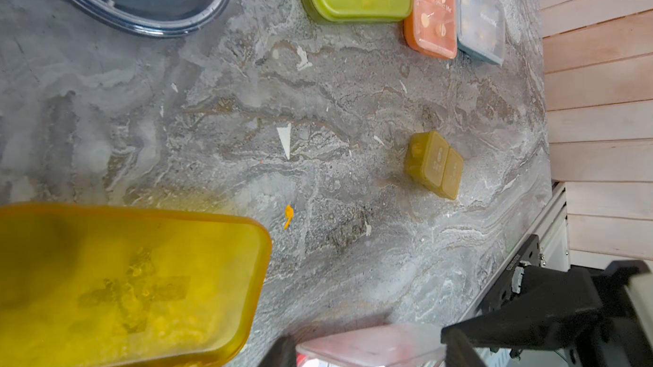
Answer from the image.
1. You're trying to reach the small olive box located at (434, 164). Move left or right?
right
2. Along the direction of approach, how far does the small olive box lie ahead of the tips? In inches, please.
around 6.8 inches
